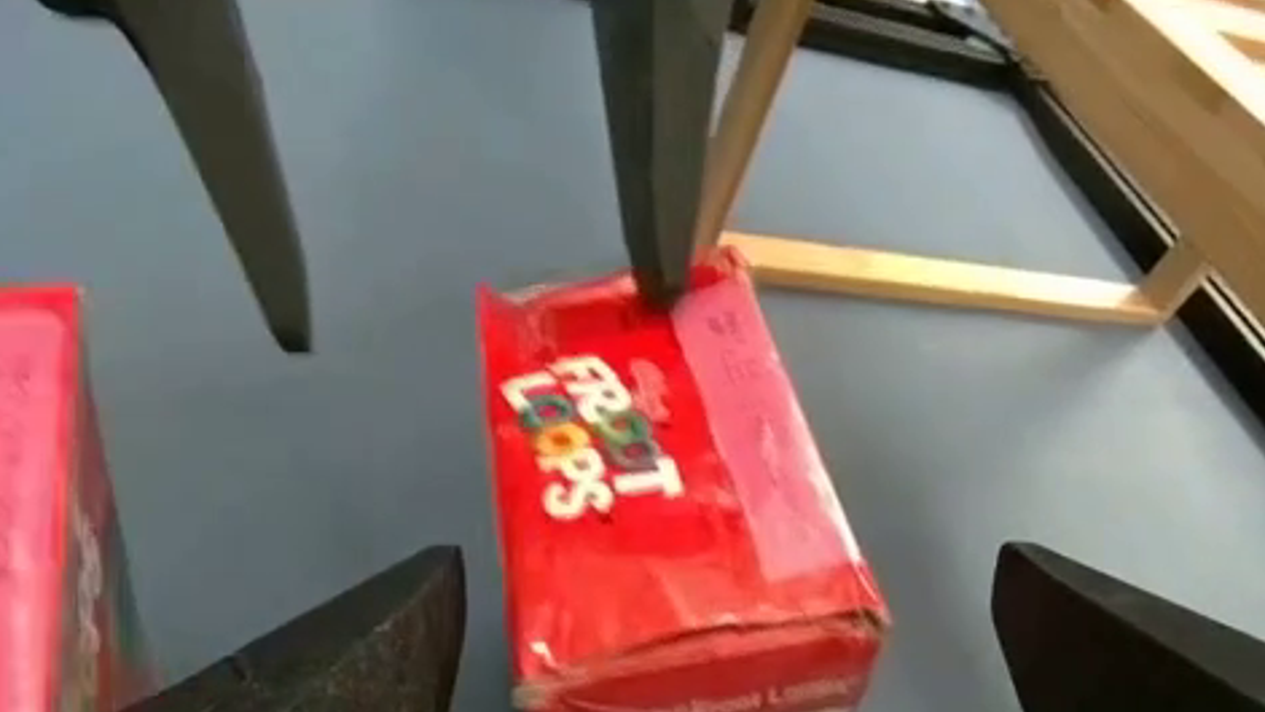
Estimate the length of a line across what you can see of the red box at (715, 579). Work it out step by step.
Actual size ~ 4.2 cm
Edges: (508, 615), (857, 555)
Size in pixels = sqrt((857 - 508)**2 + (615 - 555)**2) = 354 px
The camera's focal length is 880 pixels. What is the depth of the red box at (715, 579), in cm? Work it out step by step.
Depth = focal length * actual size / size in pixels = 880 * 4.2 / 354 = 10.4 cm
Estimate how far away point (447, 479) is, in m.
0.250
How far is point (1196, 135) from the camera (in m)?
0.134
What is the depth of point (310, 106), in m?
0.346
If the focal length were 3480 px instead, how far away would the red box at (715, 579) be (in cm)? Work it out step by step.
Depth = focal length * actual size / size in pixels = 3480 * 4.2 / 354 = 41.3 cm
